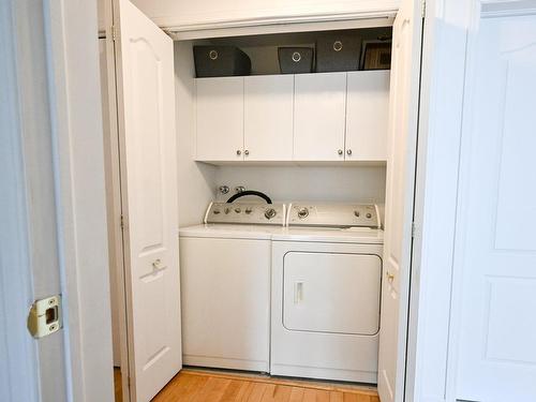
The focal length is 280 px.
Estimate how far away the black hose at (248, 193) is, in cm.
244.1
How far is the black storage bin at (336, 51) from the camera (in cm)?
200.8
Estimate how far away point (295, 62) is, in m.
2.059
